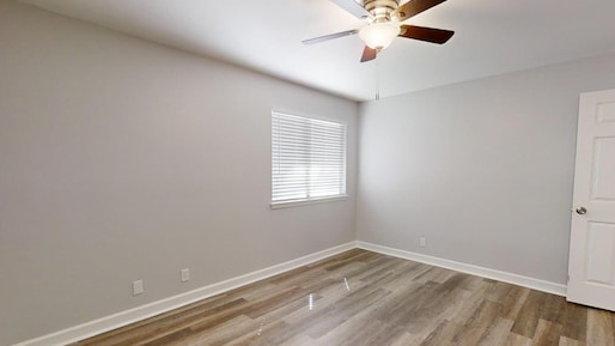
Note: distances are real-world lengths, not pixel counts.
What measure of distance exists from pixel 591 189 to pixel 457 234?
1.41 meters

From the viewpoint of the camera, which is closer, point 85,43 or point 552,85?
point 85,43

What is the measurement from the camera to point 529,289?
10.5 feet

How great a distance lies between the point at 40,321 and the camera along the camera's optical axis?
2.09 meters

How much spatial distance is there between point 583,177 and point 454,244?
5.00ft

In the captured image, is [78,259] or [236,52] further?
[236,52]

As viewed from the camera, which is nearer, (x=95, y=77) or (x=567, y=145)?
(x=95, y=77)

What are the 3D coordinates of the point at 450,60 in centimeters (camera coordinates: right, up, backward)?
(144, 112, -304)

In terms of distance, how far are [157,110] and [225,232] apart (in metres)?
1.36

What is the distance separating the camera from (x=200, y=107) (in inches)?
116

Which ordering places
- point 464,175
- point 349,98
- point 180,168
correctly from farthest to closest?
1. point 349,98
2. point 464,175
3. point 180,168

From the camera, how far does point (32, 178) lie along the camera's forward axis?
2081 mm

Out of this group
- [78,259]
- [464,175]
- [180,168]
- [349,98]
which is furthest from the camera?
[349,98]

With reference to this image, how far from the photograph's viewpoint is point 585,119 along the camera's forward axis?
287cm

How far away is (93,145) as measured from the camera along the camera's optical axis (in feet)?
7.63

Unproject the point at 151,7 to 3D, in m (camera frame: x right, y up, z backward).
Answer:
(-1.08, 1.14, -2.13)

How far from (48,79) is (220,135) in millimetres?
1365

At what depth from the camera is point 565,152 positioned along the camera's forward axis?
307 cm

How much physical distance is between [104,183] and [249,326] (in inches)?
65.0

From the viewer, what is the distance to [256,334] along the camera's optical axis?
2.32 meters

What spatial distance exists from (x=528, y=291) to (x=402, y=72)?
9.08 feet

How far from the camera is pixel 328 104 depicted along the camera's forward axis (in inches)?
171

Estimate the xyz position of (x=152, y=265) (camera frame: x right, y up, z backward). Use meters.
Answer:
(-1.39, -0.83, -2.63)
